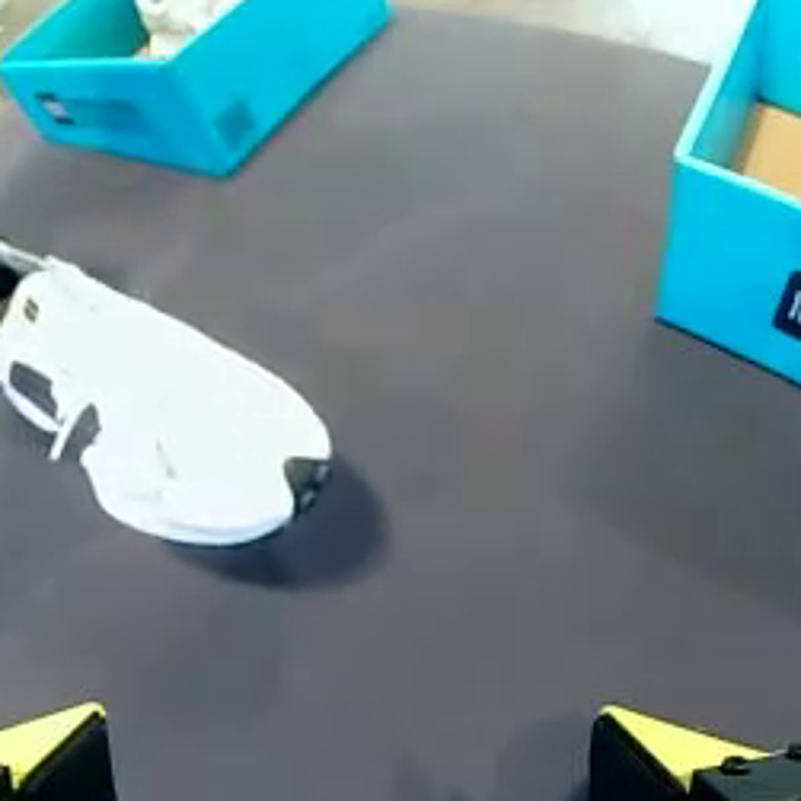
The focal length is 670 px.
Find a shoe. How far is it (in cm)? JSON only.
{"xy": [199, 448], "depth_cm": 31.8}
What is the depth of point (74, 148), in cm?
70.8
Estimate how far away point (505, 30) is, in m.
0.59
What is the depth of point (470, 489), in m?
0.40
